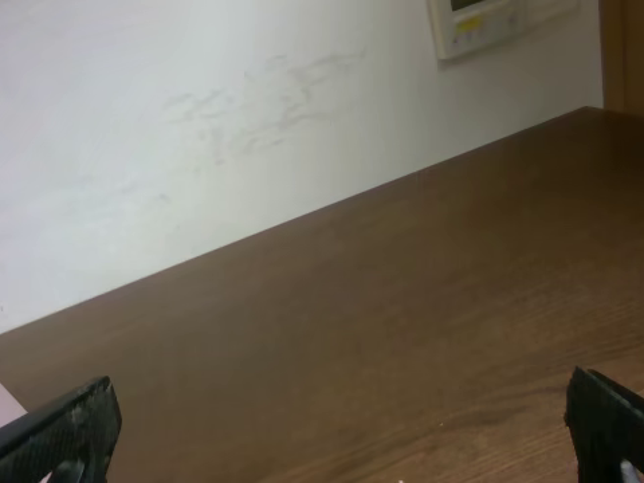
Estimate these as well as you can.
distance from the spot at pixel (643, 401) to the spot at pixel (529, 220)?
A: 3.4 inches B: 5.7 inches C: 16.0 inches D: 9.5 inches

C

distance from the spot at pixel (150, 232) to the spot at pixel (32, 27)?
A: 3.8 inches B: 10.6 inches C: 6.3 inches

B

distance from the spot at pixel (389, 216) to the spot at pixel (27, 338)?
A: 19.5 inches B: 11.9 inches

A

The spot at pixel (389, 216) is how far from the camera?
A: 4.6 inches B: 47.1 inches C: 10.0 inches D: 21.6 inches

D

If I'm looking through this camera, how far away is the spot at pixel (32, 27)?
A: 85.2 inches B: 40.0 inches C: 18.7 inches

C

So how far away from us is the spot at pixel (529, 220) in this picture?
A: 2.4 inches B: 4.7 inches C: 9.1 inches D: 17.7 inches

D

